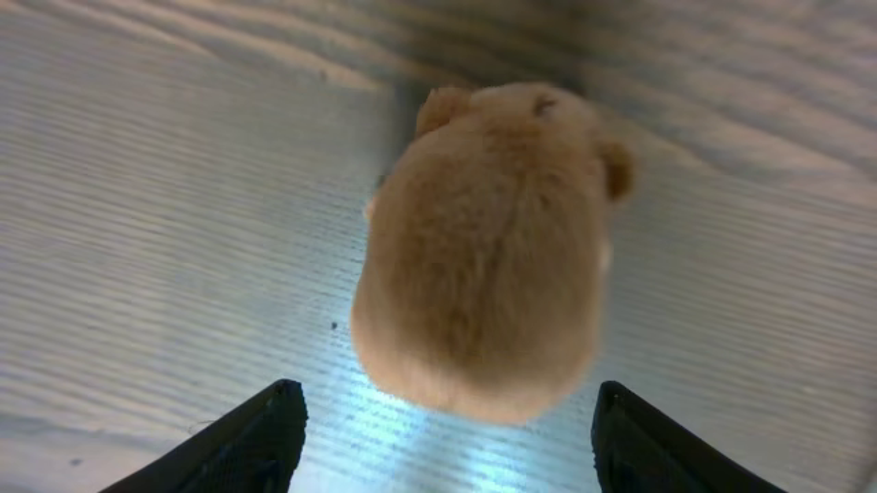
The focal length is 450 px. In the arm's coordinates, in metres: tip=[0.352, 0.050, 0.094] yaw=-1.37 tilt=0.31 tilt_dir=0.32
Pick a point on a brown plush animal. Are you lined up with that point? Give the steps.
Brown plush animal: at (480, 300)
Going straight down, the gripper lands at: (441, 364)
Error right in the image ≈ 0.010 m
Error up in the image ≈ 0.017 m
Image right, in the arm's axes = (cos(yaw), sin(yaw)) = (cos(-1.37), sin(-1.37)) = (0.199, -0.980)
Image up, in the arm's axes = (-sin(yaw), cos(yaw)) = (0.980, 0.199)
Move = error right · image right + error up · image up = 0.010 · (0.199, -0.980) + 0.017 · (0.980, 0.199) = (0.019, -0.006) m
New position = tip + move = (0.352, 0.050) + (0.019, -0.006) = (0.371, 0.044) m
Distance to move = √(0.019² + (-0.006)²) = 0.01992 m
Lined up (within 0.02 m)? 0.01992 < 0.02, so yes
